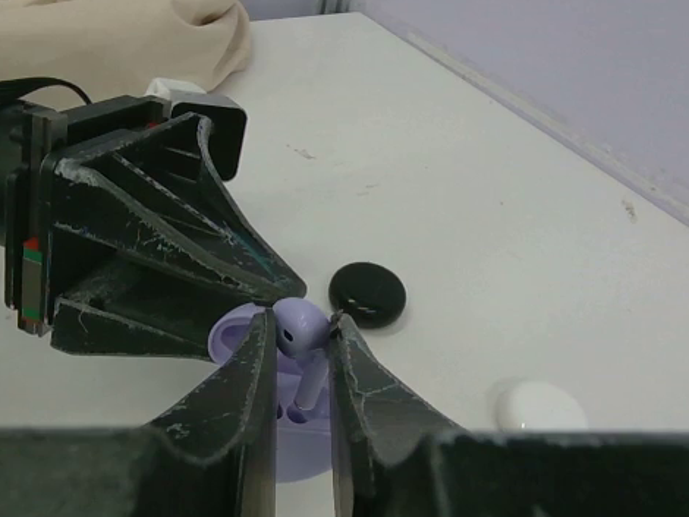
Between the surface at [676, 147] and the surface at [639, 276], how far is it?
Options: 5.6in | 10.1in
5.6in
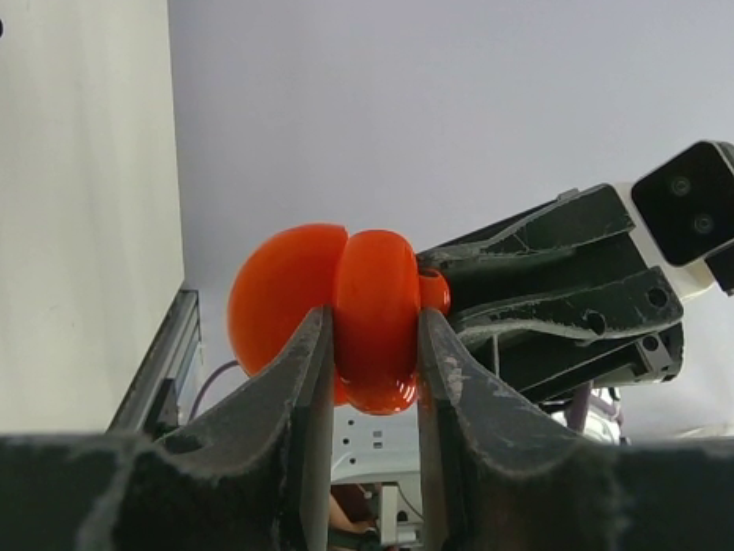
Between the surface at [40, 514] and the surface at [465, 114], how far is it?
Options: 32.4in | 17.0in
32.4in
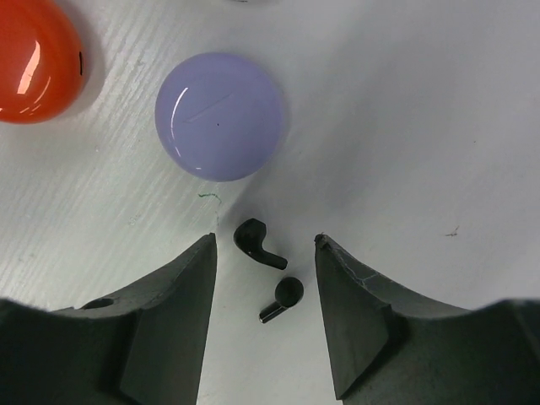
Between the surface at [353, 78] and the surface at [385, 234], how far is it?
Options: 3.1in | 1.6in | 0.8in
3.1in
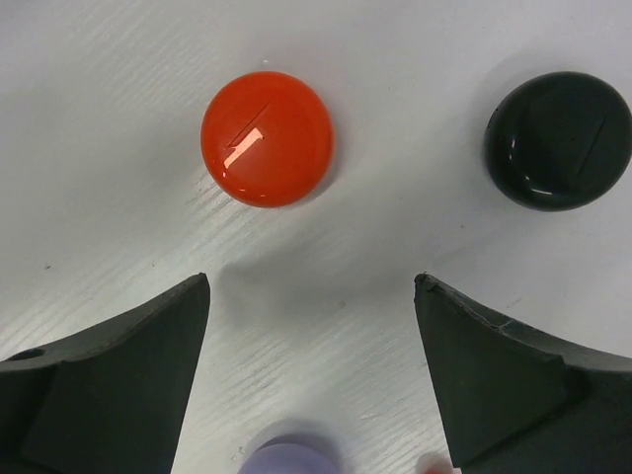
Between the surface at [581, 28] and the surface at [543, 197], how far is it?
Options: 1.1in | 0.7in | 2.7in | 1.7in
2.7in
